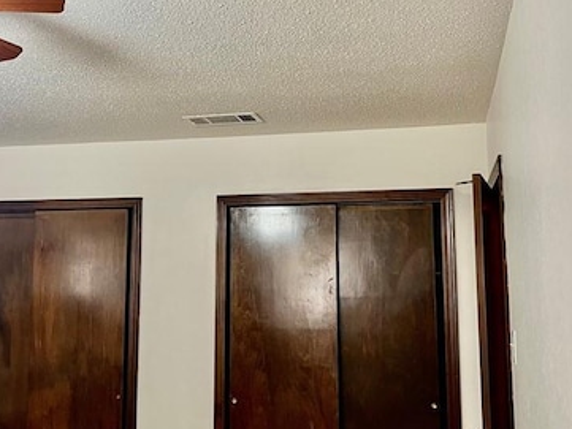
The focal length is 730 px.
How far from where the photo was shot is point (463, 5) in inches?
95.4

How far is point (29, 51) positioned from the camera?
9.25 ft

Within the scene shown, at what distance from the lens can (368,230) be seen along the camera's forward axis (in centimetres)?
409

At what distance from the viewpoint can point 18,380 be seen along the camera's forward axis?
14.3ft

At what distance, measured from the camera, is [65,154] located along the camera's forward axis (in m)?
4.49

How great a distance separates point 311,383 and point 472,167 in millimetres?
1478

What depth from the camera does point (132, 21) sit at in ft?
8.28

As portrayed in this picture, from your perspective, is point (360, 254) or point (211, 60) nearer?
point (211, 60)

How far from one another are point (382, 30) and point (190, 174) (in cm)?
196

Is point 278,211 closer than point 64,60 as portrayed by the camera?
No

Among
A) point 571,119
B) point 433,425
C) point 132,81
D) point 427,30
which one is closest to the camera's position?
point 571,119

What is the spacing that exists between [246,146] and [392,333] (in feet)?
4.44

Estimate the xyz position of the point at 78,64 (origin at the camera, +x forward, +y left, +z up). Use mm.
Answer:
(2968, 861, 625)

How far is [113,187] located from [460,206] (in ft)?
6.69

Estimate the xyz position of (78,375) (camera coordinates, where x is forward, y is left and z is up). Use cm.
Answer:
(425, 122, -95)

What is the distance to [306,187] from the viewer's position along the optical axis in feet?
13.7

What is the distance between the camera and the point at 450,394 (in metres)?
3.90

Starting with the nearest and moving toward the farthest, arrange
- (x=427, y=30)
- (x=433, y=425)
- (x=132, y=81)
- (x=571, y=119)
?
(x=571, y=119) < (x=427, y=30) < (x=132, y=81) < (x=433, y=425)

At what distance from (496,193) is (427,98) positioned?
0.66 meters

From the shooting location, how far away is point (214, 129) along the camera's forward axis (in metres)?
4.12

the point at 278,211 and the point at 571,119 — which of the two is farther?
the point at 278,211

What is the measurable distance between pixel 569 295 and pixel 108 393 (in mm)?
3267

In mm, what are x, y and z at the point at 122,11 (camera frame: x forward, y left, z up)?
(2438, 555, 690)
